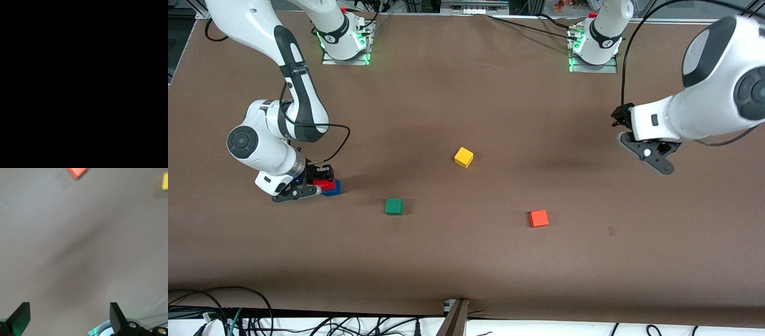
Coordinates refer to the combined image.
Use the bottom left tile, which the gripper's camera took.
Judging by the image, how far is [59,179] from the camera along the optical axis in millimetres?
423

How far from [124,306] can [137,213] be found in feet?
1.35

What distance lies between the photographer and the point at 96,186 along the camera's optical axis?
44.7cm

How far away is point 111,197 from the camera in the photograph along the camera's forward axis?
1.531ft

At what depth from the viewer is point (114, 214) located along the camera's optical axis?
0.49 meters

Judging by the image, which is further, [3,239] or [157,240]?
[157,240]

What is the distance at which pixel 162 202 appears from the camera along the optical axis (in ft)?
1.65

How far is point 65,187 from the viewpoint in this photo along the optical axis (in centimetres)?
43.3

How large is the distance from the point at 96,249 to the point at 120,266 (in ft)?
0.42

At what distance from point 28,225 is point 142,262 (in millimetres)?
468

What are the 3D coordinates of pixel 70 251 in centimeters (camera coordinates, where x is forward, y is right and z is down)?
(50.4, -5.0, -0.2)

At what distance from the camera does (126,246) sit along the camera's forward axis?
536mm

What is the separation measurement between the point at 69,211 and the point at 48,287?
30.6cm

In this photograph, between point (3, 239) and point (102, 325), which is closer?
point (3, 239)

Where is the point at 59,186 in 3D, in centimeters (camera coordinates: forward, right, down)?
(42.9, -7.9, -21.0)

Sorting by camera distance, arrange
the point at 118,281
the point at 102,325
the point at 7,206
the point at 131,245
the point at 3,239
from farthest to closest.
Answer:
the point at 102,325
the point at 118,281
the point at 131,245
the point at 3,239
the point at 7,206

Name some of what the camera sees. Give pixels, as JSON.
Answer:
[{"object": "orange cube", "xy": [77, 171]}]

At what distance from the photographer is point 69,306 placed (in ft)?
1.91
